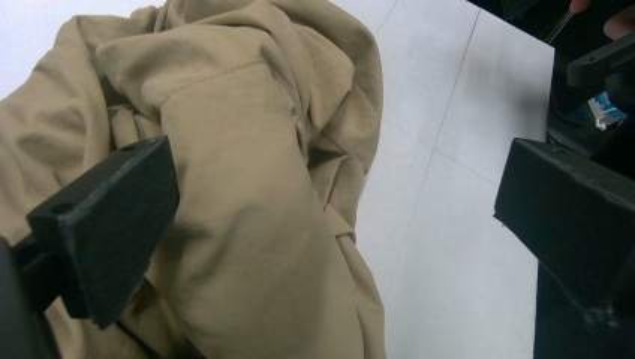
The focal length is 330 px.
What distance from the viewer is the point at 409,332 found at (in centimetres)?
20.1

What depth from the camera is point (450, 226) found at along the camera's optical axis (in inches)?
9.69

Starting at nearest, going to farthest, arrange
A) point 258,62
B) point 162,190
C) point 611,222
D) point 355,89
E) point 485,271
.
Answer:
point 611,222, point 162,190, point 258,62, point 355,89, point 485,271

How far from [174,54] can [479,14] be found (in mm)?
395

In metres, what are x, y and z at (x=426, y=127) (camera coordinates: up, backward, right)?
(0.046, -0.286, 0.096)

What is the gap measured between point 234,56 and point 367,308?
0.140 metres

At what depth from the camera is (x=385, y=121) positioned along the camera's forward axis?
0.904 ft

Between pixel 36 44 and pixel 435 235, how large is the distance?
1.019 ft

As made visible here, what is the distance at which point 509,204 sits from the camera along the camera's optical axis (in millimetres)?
87

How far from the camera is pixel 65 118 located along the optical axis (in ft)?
0.423

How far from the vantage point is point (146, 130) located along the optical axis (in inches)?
5.32

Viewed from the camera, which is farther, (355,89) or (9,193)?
(355,89)

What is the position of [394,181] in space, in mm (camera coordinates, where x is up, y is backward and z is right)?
(-1, -250, 59)

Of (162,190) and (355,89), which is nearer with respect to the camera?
(162,190)

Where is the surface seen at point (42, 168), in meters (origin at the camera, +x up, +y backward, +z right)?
(0.004, -0.116, -0.099)

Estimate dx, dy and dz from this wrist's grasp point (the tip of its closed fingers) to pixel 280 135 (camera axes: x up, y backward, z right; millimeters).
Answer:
(12, -14, -18)

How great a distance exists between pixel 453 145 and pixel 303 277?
0.730ft

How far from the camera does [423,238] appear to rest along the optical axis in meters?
0.235

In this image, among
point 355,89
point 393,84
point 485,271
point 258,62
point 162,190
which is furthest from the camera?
point 393,84

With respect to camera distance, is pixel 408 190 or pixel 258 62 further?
pixel 408 190

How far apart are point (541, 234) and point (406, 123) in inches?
8.50

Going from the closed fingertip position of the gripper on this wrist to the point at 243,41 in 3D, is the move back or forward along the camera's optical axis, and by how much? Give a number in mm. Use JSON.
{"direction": "forward", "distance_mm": 29}

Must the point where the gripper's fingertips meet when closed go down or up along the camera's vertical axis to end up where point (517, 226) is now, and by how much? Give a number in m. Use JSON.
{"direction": "down", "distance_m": 0.017}

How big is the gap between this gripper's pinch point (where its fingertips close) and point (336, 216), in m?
0.089

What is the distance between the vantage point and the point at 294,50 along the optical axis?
16.3 cm

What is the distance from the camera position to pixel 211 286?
102mm

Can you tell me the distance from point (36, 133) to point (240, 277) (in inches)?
3.76
